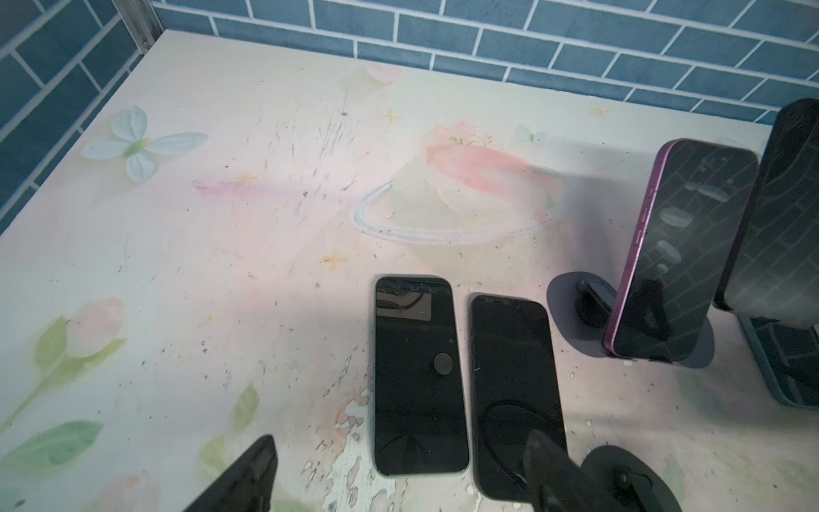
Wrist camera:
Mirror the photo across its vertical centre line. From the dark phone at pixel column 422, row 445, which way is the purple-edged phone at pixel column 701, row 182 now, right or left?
Left.

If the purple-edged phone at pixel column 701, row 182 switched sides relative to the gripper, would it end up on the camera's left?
Yes.

